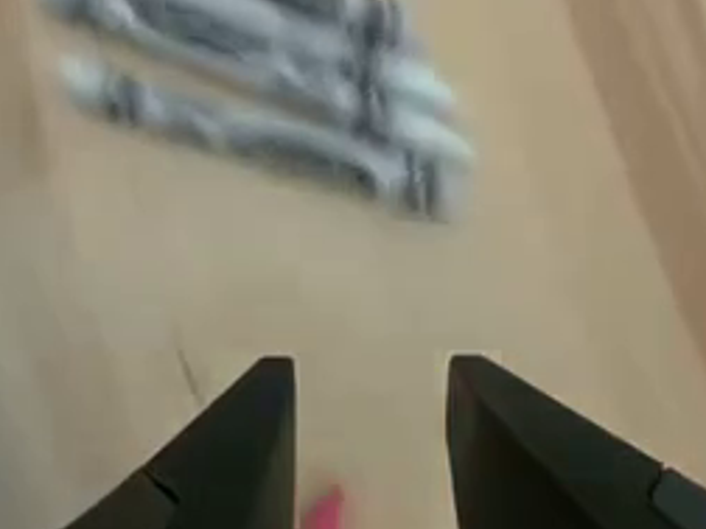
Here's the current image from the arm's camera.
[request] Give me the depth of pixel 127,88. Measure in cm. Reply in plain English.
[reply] I'd say 17.4 centimetres.
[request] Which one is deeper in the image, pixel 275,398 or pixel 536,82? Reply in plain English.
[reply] That would be pixel 536,82.
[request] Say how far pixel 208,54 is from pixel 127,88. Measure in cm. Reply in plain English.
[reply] Estimated: 1.7 centimetres.
